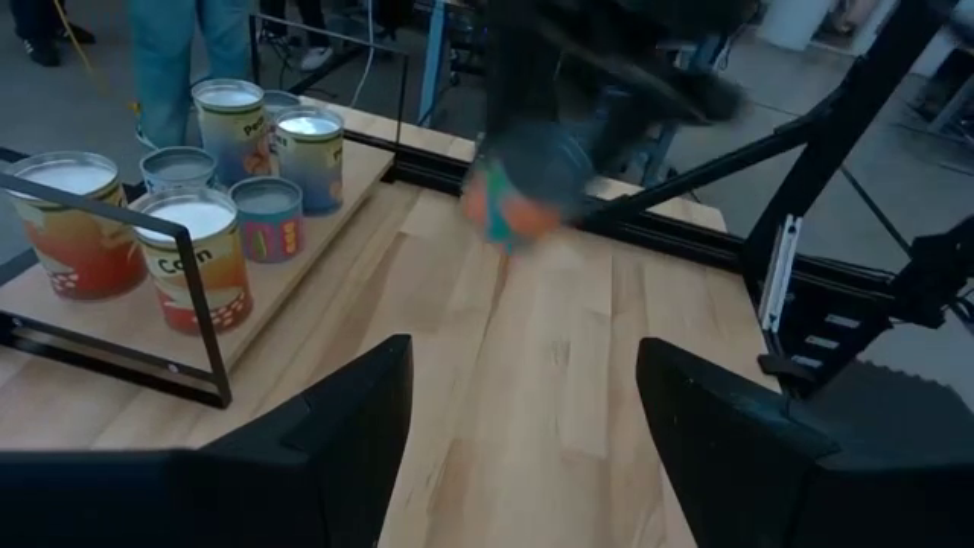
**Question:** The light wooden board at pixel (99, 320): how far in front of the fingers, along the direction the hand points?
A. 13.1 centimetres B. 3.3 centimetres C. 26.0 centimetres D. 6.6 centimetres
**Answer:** C

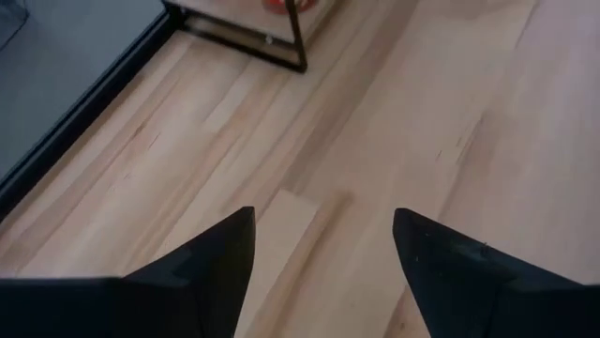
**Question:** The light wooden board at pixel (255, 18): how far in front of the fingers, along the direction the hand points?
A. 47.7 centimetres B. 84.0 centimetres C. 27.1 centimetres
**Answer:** C

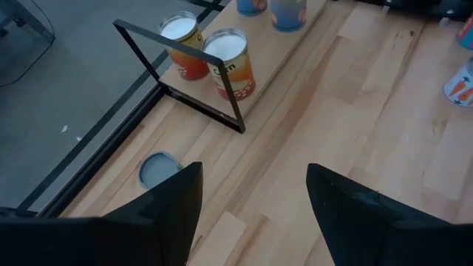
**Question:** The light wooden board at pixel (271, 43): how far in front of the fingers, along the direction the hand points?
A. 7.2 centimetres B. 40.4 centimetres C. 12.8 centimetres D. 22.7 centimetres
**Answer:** B

